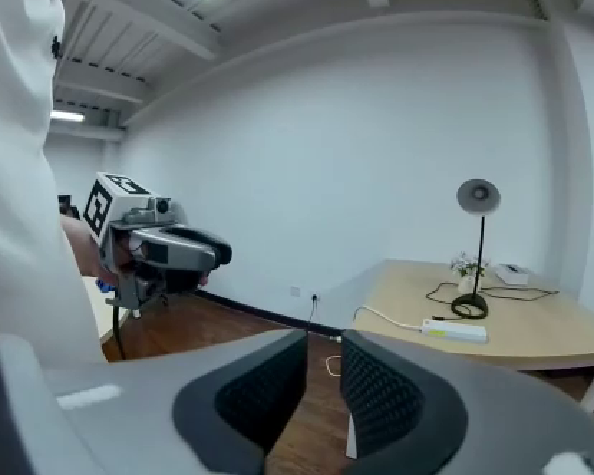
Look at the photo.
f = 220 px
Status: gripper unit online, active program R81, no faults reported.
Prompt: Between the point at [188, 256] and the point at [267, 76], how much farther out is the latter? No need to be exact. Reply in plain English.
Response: Something like 1.5 metres.

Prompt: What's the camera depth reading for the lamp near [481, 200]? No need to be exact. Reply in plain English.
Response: 0.6 metres from the camera.

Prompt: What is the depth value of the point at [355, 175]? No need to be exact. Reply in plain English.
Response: 1.5 metres, roughly.

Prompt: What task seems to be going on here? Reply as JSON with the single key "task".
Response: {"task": "using hand-held grippers near a table with a lamp and a power strip"}

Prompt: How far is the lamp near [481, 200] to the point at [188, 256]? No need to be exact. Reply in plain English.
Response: Approximately 0.8 metres.

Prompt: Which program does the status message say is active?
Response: Program R81

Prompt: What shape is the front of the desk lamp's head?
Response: Round, like a disc

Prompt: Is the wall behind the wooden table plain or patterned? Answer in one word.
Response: Plain

